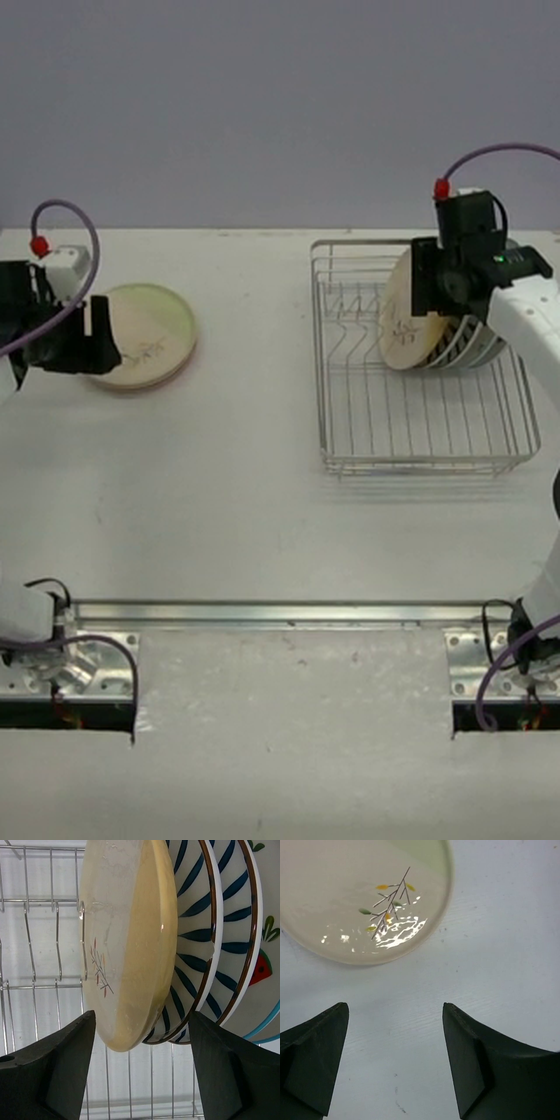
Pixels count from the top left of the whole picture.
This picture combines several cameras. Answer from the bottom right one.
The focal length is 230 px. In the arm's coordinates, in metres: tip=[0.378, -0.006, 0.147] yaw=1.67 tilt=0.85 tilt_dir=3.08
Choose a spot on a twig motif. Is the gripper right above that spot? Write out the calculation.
Twig motif: at (393, 896)
Where the gripper would land: (379, 990)
Offset right in the picture ~ 0.015 m
Offset up in the picture ~ 0.112 m
Picture right, in the arm's axes = (cos(yaw), sin(yaw)) = (cos(1.67), sin(1.67)) = (-0.099, 0.995)
Picture up, in the arm's axes = (-sin(yaw), cos(yaw)) = (-0.995, -0.099)
Move = offset right * picture right + offset up * picture up = 0.015 * (-0.099, 0.995) + 0.112 * (-0.995, -0.099) = (-0.113, 0.004) m
Target = tip + move = (0.378, -0.006) + (-0.113, 0.004) = (0.265, -0.002) m
Distance to move = sqrt((-0.113)**2 + 0.004**2) = 0.113 m
Lined up (within 0.02 m)? 0.113 >= 0.02, so no
